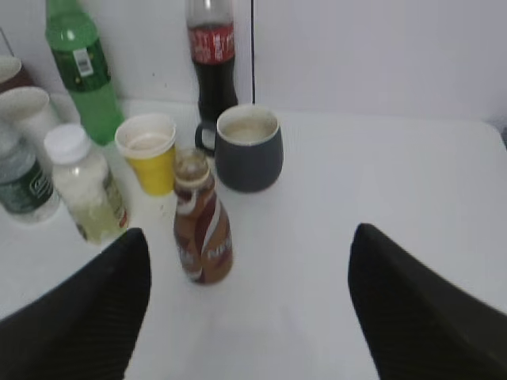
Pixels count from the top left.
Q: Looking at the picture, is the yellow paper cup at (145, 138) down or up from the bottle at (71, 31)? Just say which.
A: down
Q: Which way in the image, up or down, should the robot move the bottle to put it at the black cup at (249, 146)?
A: down
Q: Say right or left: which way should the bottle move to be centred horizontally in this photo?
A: right
